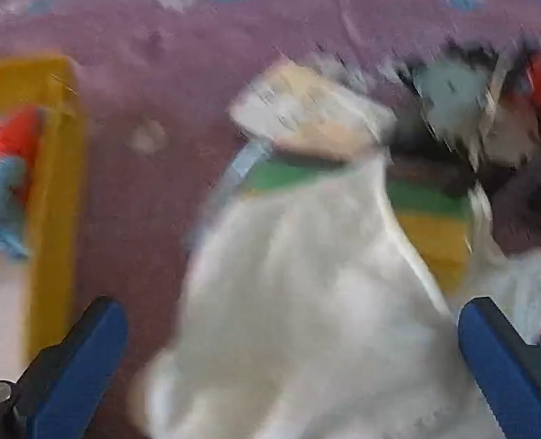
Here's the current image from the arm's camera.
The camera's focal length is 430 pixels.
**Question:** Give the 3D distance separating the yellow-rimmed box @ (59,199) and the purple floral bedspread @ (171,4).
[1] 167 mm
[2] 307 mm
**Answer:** [1]

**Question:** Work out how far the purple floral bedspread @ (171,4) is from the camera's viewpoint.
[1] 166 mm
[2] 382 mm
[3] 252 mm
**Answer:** [3]

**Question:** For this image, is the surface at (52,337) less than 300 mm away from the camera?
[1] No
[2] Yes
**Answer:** [2]

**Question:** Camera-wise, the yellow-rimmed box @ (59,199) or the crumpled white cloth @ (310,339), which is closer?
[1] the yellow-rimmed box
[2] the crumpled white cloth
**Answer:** [2]

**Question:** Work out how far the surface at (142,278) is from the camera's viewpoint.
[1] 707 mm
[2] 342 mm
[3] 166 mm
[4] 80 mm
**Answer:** [3]

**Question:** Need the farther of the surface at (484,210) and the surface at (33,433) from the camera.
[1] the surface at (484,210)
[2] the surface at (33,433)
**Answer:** [1]

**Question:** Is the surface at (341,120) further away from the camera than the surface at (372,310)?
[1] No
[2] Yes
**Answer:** [2]

